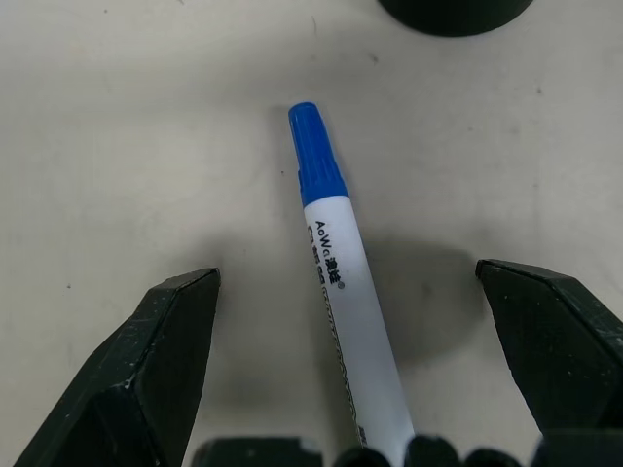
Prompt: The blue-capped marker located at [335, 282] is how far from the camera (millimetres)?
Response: Approx. 98 millimetres.

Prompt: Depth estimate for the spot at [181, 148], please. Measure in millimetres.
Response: Approx. 123 millimetres.

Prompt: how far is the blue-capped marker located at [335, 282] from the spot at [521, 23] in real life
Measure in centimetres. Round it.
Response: Approx. 11 centimetres.

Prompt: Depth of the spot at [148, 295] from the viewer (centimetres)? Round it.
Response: Approx. 8 centimetres.

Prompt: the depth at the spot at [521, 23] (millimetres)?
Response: Approx. 130 millimetres.

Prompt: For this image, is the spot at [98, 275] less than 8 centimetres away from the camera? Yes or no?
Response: No.

